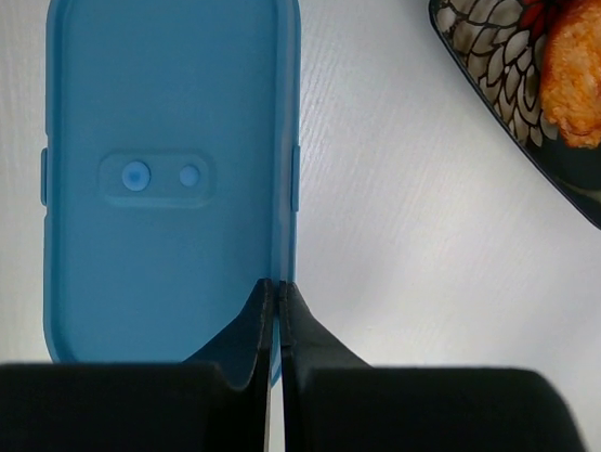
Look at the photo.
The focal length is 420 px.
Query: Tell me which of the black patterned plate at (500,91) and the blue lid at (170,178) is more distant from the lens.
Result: black patterned plate
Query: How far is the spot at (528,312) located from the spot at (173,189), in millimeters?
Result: 277
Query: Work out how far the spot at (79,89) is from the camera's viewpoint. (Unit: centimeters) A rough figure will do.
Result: 16
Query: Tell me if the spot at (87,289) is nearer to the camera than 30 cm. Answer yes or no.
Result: yes
